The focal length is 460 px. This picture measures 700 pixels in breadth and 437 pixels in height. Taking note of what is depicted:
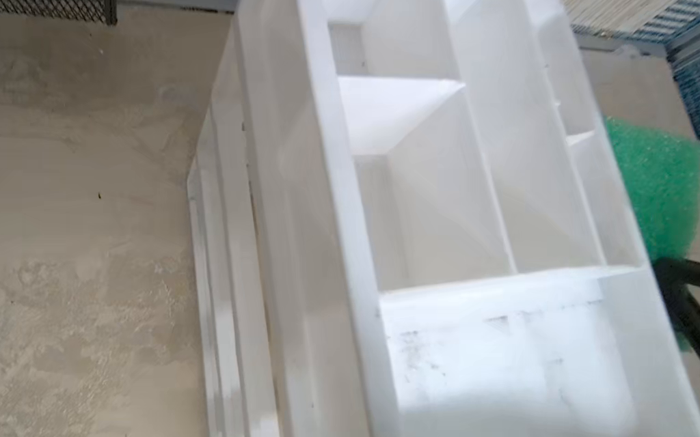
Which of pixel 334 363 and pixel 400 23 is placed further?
pixel 400 23

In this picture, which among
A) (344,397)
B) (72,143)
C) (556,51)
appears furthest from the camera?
(72,143)

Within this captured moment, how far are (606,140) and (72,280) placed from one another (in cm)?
34.3

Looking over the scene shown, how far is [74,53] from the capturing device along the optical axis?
361 mm

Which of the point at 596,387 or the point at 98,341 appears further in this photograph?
the point at 98,341

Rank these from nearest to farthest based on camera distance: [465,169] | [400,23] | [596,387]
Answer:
[465,169]
[400,23]
[596,387]

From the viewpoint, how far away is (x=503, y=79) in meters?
0.207

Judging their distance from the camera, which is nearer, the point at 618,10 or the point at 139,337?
the point at 139,337

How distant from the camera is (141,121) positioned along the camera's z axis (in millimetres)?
369

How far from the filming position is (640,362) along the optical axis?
0.220m

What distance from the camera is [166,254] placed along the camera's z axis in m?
0.349

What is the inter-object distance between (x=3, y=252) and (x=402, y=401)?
0.985 feet

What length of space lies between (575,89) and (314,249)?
172mm

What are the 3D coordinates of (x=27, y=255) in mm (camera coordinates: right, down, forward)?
(-238, 25, 306)

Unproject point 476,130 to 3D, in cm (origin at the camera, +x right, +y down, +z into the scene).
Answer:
(4.0, -2.7, 15.9)

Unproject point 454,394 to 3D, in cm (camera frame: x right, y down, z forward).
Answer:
(3.8, 6.3, 18.4)

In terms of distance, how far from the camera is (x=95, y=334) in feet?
1.025

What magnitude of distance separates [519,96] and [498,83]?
1.1cm

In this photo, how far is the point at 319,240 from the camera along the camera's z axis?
12.7cm

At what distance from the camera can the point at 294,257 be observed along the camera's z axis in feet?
0.465

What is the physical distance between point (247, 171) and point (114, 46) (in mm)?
283

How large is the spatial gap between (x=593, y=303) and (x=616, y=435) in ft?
0.169

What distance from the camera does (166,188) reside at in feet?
1.191
